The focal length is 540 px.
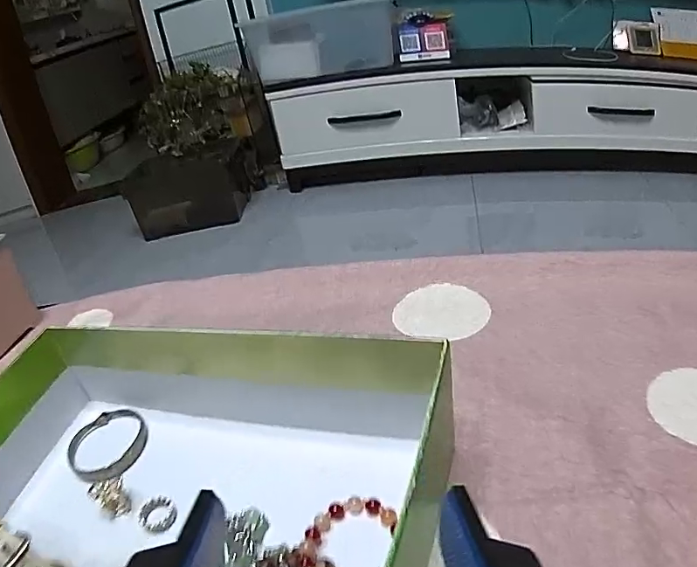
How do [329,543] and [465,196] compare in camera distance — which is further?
[465,196]

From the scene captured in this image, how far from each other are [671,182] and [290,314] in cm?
165.7

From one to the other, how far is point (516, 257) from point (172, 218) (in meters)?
1.516

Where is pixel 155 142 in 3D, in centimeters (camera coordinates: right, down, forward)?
(-69.7, -53.5, 184.9)

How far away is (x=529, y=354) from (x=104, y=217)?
85.24 inches

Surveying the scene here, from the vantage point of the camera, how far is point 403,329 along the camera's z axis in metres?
0.385

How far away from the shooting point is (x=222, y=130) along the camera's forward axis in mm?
1870

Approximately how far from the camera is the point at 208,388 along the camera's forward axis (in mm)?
312

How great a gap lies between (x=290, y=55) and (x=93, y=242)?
3.339ft

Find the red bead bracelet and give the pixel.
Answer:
[354,548]

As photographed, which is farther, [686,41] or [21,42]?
[21,42]

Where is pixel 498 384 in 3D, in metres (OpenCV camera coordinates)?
(0.092, 0.060, 0.317)

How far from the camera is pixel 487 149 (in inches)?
66.02

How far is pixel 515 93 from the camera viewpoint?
1669mm

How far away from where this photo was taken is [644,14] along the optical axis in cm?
156.9

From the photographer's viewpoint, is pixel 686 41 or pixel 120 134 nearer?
pixel 686 41

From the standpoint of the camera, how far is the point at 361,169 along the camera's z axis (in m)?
1.819

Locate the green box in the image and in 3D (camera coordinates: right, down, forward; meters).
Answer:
[246, 343], at (-0.054, 0.032, 0.283)

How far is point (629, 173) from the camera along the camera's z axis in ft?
5.403
